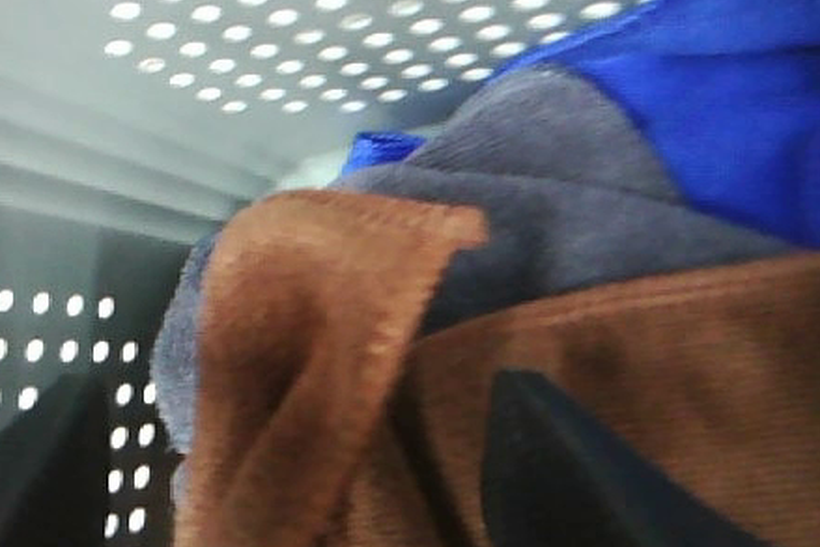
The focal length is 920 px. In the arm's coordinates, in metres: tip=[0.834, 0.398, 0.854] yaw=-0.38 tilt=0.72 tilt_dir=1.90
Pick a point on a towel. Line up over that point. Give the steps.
Towel: pixel (316, 409)
Where the gripper would land: (317, 436)
Offset right in the image ≈ -0.001 m
Offset up in the image ≈ 0.004 m
Image right, in the arm's axes = (cos(yaw), sin(yaw)) = (cos(-0.38), sin(-0.38)) = (0.929, -0.371)
Image up, in the arm's axes = (-sin(yaw), cos(yaw)) = (0.371, 0.929)
Move = offset right × image right + offset up × image up = -0.001 × (0.929, -0.371) + 0.004 × (0.371, 0.929) = (0.001, 0.004) m
Target = tip + move = (0.834, 0.398) + (0.001, 0.004) = (0.835, 0.402) m
Length of the move = √(0.001² + 0.004²) = 0.004 m
Already lined up (within 0.02 m)? 0.004 < 0.02, so yes
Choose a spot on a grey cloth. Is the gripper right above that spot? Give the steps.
Grey cloth: pixel (540, 165)
Where the gripper would land: (317, 436)
Offset right in the image ≈ 0.017 m
Offset up in the image ≈ 0.048 m
Image right, in the arm's axes = (cos(yaw), sin(yaw)) = (cos(-0.38), sin(-0.38)) = (0.929, -0.371)
Image up, in the arm's axes = (-sin(yaw), cos(yaw)) = (0.371, 0.929)
Move = offset right × image right + offset up × image up = 0.017 × (0.929, -0.371) + 0.048 × (0.371, 0.929) = (0.034, 0.038) m
Target = tip + move = (0.834, 0.398) + (0.034, 0.038) = (0.868, 0.436) m
Length of the move = √(0.034² + 0.038²) = 0.051 m
Lined up (within 0.02 m)? 0.051 ≥ 0.02, so no
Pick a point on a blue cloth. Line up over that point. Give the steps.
Blue cloth: pixel (746, 92)
Where the gripper would land: (317, 436)
Offset right in the image ≈ 0.053 m
Offset up in the image ≈ 0.058 m
Image right, in the arm's axes = (cos(yaw), sin(yaw)) = (cos(-0.38), sin(-0.38)) = (0.929, -0.371)
Image up, in the arm's axes = (-sin(yaw), cos(yaw)) = (0.371, 0.929)
Move = offset right × image right + offset up × image up = 0.053 × (0.929, -0.371) + 0.058 × (0.371, 0.929) = (0.071, 0.034) m
Target = tip + move = (0.834, 0.398) + (0.071, 0.034) = (0.905, 0.432) m
Length of the move = √(0.071² + 0.034²) = 0.079 m
Already lined up (within 0.02 m)? 0.079 ≥ 0.02, so no
